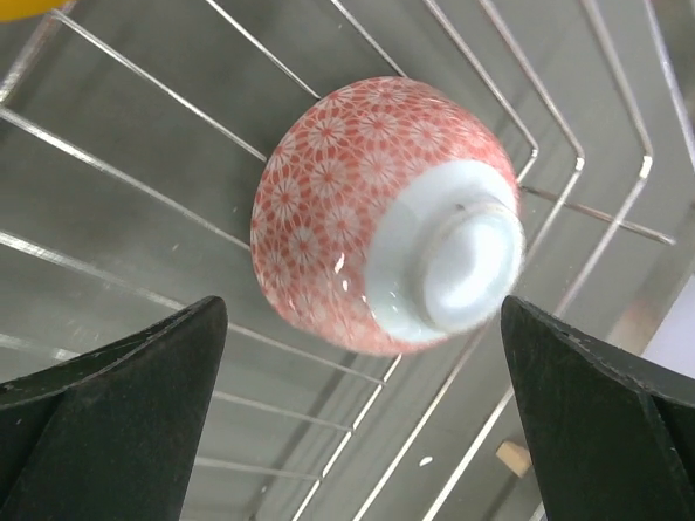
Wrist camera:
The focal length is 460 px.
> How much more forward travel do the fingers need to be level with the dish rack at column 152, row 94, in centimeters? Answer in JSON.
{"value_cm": 5.9}
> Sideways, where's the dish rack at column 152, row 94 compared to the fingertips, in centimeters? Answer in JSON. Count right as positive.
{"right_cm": -7.2}
